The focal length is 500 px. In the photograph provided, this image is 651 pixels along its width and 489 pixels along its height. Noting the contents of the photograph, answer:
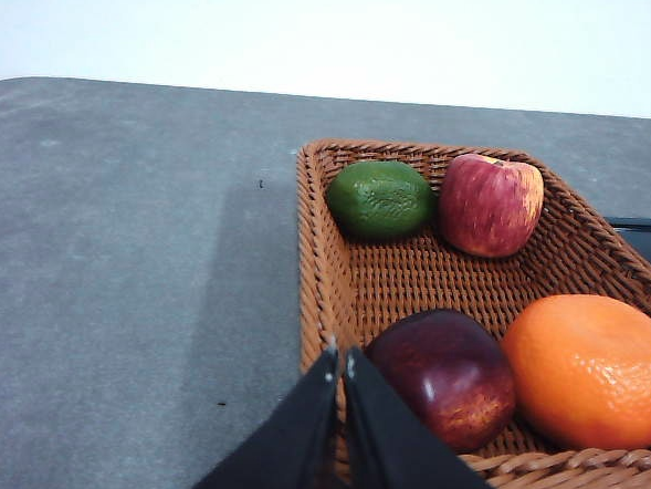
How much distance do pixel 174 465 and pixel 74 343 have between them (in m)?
0.099

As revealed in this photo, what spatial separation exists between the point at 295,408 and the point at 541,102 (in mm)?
738

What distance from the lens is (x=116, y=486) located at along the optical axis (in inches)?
8.40

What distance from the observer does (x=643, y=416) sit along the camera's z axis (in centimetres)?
19.5

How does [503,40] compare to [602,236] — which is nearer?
[602,236]

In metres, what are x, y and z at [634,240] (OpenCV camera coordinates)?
(0.266, -0.003, 0.424)

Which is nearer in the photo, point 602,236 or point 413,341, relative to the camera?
point 413,341

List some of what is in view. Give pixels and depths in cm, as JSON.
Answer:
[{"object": "dark red fruit", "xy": [448, 377], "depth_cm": 19.1}, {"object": "basket", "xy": [322, 266], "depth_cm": 25.1}, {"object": "orange fruit", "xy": [596, 370], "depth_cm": 20.3}, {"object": "green fruit", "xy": [381, 199], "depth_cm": 34.5}, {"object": "red-yellow apple", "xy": [489, 205], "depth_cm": 32.9}]

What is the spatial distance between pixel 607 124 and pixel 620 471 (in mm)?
670

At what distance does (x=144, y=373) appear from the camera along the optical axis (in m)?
0.266

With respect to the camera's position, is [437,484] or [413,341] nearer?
[437,484]

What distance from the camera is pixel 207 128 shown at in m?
0.559

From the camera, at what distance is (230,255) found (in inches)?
14.22

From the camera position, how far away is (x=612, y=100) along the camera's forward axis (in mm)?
722

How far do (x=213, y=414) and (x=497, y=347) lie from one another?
0.138 metres

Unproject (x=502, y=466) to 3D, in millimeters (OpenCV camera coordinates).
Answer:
(57, 72, 162)

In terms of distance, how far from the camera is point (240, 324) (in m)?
0.302

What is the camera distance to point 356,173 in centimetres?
35.4
